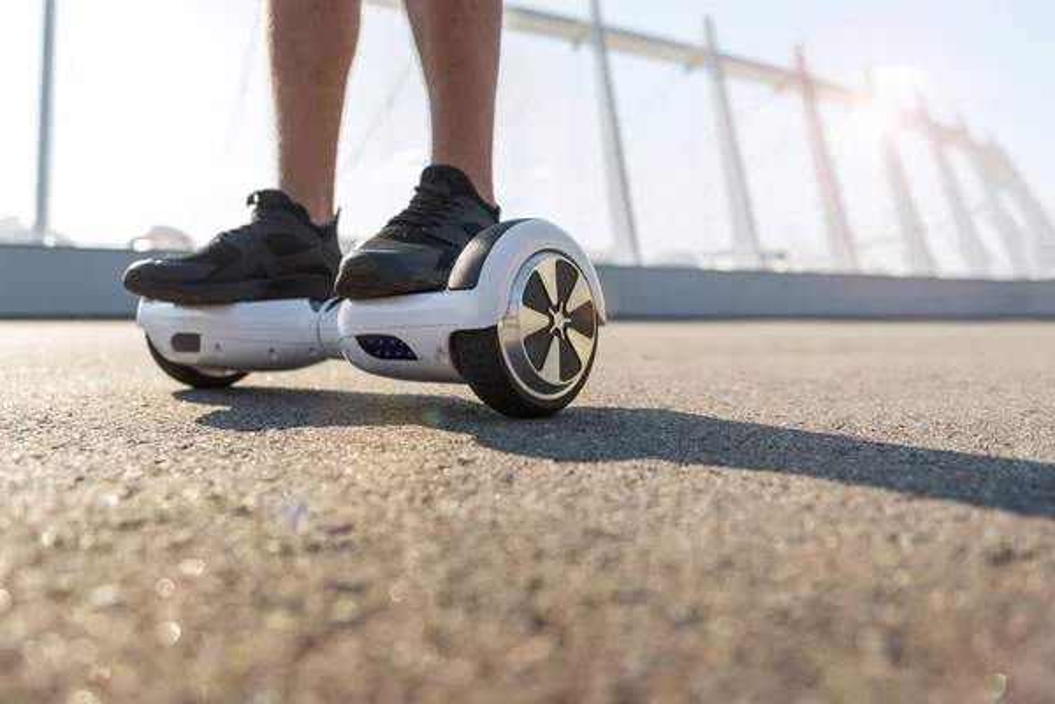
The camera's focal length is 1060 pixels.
(1) How far does the white hoverboard body lie from the point of view of this shot? I need it in cm.
Solution: 114.2 centimeters.
(2) How far off is the black sneaker @ [248, 261] from whoever took this picture? I need it in cm.
Solution: 132.2 centimeters.
(3) depth from camera for the spoked wheel design @ [535, 342]
I need it in cm.
Solution: 112.8 centimeters.
(4) How far is the sneaker sole @ [229, 289] from me, looking through this camera? I need it in cm.
Solution: 131.7 centimeters.
